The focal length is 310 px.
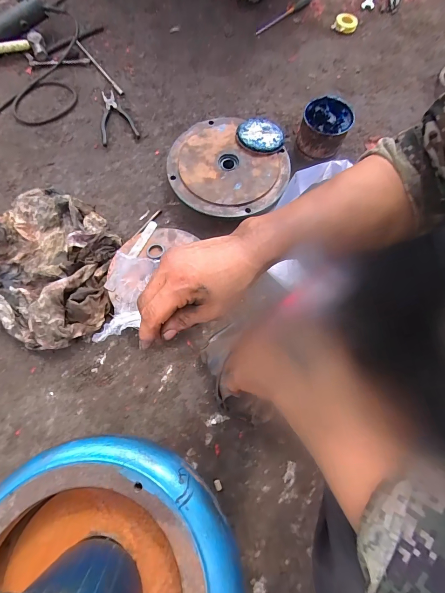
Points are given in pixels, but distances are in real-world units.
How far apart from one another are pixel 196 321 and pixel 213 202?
46.9 centimetres

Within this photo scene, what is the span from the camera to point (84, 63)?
93.0 centimetres

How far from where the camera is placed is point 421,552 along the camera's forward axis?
217 mm

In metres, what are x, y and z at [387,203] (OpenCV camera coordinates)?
(0.176, -0.100, 0.345)

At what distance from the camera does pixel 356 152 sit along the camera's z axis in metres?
0.85

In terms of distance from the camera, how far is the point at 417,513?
0.23 m

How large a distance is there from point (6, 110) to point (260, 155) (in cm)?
78.5

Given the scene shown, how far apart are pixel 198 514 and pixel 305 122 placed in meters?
0.83

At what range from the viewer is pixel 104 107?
859 mm

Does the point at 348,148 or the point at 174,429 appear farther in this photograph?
the point at 348,148

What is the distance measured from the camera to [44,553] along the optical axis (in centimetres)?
40.9

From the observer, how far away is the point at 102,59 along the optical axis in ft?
3.06

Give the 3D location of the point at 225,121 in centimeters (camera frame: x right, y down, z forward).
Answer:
(0.5, -43.7, 77.9)

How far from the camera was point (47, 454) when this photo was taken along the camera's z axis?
0.41 meters

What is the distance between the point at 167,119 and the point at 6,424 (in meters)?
0.84

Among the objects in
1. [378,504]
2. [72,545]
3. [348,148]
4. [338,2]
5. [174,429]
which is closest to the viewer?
[378,504]

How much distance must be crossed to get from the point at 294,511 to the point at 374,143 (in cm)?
88.9

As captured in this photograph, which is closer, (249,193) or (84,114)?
(249,193)

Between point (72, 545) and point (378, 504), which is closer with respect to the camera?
point (378, 504)

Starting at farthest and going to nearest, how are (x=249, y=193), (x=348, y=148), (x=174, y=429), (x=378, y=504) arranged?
(x=348, y=148)
(x=249, y=193)
(x=174, y=429)
(x=378, y=504)

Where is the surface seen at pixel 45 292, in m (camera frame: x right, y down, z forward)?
(-0.359, -0.009, 0.604)

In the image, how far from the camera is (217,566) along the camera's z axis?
0.37m
